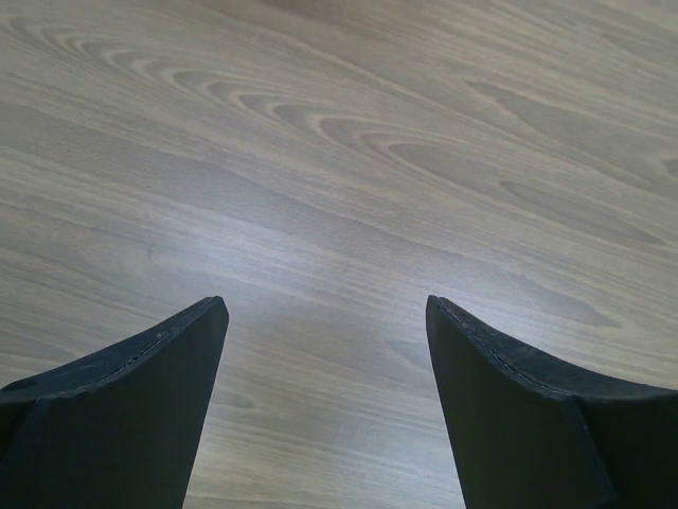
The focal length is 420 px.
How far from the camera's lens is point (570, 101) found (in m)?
0.352

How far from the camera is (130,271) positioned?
284 millimetres

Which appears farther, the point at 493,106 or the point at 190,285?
the point at 493,106

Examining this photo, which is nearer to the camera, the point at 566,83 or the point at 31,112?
the point at 31,112

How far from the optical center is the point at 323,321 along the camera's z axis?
30.0 centimetres

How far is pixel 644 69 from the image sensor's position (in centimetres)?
36.7

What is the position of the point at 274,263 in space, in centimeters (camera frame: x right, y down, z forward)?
(-4.8, 0.2, 29.9)

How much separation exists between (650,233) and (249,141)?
1.115 ft

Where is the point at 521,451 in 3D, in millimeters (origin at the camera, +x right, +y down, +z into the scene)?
(32, 34, 73)

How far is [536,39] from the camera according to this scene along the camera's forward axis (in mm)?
354

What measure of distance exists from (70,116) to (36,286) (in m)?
0.121

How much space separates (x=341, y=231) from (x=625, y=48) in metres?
0.310

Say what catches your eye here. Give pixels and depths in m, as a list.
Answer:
- table [351,138]: 0.319 m

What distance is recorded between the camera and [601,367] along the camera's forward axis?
327 mm

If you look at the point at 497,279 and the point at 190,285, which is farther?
the point at 497,279

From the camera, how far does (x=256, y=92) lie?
1.023 ft

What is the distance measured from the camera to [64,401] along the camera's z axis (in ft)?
0.211

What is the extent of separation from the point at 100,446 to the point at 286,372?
22.3 centimetres
